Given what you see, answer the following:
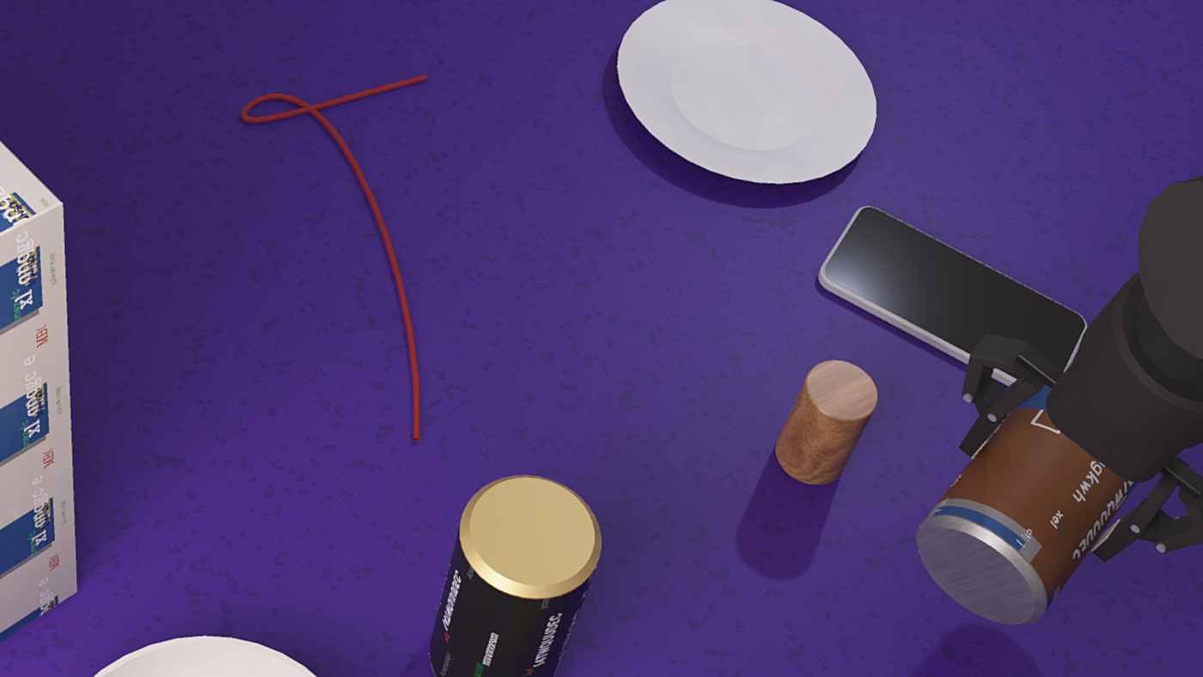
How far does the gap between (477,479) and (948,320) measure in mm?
316

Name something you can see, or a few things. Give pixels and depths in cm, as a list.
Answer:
- phone (943,292): 118.2 cm
- can (1019,518): 93.8 cm

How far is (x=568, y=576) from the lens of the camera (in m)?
0.874

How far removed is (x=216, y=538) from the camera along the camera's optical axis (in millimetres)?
990

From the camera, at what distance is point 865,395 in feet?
3.439

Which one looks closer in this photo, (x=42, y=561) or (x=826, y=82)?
(x=42, y=561)

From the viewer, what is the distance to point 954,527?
94.5 centimetres

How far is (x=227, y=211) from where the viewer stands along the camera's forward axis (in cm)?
112.3

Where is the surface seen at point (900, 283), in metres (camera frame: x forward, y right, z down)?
(1.180, 0.183, -0.033)

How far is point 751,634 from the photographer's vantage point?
3.337 ft

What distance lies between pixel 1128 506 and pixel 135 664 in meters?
0.571

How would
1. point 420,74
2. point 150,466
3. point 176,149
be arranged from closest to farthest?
point 150,466, point 176,149, point 420,74

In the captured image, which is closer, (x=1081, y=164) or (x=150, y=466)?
(x=150, y=466)

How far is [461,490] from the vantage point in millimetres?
1037

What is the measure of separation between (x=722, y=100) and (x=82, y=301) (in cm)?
43.2

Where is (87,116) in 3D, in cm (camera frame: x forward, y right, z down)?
(114.7, -30.5, -13.2)

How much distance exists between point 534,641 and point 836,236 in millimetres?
407

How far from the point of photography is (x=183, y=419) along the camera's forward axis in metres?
1.030
